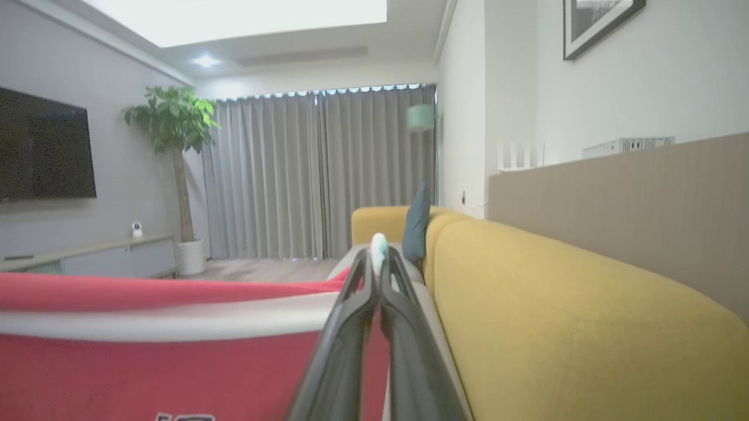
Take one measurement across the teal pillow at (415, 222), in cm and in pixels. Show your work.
Real size ≈ 45.7 cm
Endpoints: (412, 262), (419, 189)
Apparent size = √((419 - 412)² + (262 - 189)²) = 73 px
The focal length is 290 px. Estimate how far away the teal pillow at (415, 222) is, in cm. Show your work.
Depth = focal length × real size / apparent size = 290 × 45.7 / 73 = 181.5 cm
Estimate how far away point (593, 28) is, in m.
1.012
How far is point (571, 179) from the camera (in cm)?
81.7
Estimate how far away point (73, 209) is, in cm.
213.0
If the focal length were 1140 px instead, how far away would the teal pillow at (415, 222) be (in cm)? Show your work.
Depth = focal length × real size / apparent size = 1140 × 45.7 / 73 = 713.7 cm
